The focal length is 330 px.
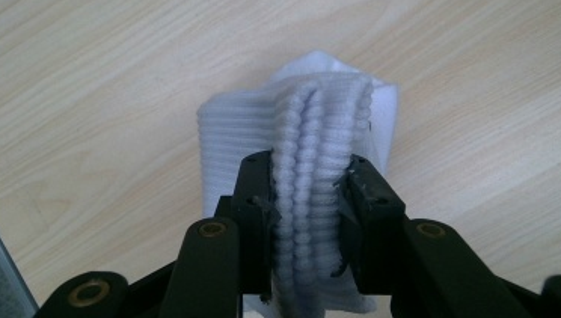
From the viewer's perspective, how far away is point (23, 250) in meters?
0.222

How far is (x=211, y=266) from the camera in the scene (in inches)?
2.38

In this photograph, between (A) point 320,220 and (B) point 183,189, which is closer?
(A) point 320,220

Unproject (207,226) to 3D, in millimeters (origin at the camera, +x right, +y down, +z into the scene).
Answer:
(-16, 15, 73)

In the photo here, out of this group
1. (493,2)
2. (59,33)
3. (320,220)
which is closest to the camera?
(320,220)

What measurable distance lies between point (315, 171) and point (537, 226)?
0.556 feet

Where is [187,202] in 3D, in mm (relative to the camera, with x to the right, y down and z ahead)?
(-60, 28, 209)

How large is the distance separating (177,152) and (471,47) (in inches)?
7.37

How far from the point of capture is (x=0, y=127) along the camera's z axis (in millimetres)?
221

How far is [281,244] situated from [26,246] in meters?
0.222

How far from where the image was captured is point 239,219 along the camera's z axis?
0.257 feet

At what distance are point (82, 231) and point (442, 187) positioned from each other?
0.233 metres

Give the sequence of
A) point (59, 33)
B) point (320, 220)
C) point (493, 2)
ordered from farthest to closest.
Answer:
point (59, 33)
point (493, 2)
point (320, 220)

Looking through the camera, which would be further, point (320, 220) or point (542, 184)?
point (542, 184)

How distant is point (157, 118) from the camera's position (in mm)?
209

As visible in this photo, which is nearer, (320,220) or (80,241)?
(320,220)

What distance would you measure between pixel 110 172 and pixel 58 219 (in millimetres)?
51

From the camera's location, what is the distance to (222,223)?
0.243 ft

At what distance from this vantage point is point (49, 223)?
0.219 metres

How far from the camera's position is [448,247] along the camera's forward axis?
6.6cm

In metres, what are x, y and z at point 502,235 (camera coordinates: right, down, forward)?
(0.130, 0.045, 0.191)

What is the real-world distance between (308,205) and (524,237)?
167mm

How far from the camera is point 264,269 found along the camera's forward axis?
8.0 centimetres
